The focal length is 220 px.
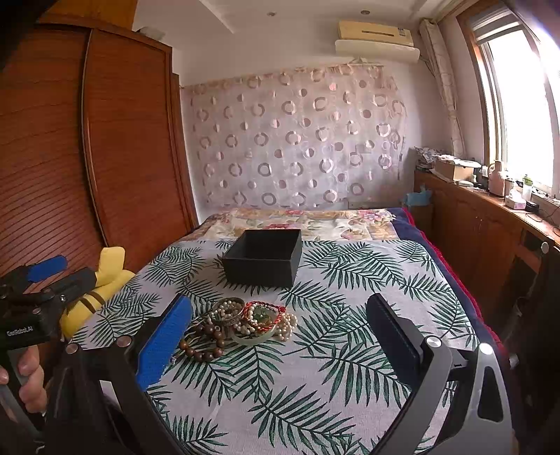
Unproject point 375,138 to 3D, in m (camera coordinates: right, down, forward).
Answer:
(0.956, -0.971, 1.831)

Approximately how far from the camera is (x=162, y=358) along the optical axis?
0.07m

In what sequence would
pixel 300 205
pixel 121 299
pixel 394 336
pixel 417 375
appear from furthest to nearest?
pixel 300 205
pixel 121 299
pixel 394 336
pixel 417 375

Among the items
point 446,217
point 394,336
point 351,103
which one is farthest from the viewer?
point 351,103

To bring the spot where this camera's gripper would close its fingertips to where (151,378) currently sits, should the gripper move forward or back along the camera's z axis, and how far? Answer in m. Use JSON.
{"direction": "back", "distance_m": 0.069}

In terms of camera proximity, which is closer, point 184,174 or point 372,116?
point 184,174

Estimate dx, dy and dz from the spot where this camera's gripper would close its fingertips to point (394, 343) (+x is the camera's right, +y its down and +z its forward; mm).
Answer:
(47, 9, -56)

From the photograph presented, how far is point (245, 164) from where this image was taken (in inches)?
85.94

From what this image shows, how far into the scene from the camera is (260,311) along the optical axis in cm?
30.5

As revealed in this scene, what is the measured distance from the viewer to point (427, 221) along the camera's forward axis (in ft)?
5.24

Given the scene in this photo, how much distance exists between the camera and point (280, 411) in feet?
0.56

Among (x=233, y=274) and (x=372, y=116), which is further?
(x=372, y=116)

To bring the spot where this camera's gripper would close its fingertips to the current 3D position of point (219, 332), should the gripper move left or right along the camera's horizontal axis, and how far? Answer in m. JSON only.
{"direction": "left", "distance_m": 0.082}

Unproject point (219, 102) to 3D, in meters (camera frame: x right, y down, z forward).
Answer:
(-0.642, -1.431, 1.935)

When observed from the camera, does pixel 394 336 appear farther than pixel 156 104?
No

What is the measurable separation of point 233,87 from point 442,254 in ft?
8.41

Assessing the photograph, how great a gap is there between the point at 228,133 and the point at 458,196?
222.4cm

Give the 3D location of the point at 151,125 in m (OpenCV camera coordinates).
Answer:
(-0.774, -0.670, 1.008)

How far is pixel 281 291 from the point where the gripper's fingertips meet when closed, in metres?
0.24

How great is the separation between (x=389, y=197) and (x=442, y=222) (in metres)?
0.71

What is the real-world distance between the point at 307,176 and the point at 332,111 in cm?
73.0

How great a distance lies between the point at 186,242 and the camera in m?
0.60

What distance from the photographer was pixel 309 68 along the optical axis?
1.66 m

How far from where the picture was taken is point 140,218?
101.2 cm

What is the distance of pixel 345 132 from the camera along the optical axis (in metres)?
1.88

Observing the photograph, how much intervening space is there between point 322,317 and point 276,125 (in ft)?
6.81

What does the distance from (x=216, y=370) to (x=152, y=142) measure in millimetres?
1304
